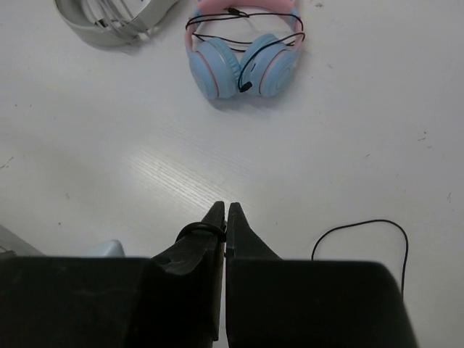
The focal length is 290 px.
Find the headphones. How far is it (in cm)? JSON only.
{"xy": [266, 67], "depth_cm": 36.5}
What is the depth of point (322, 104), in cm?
42.5
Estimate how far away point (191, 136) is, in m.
0.42
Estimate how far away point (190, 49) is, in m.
0.41
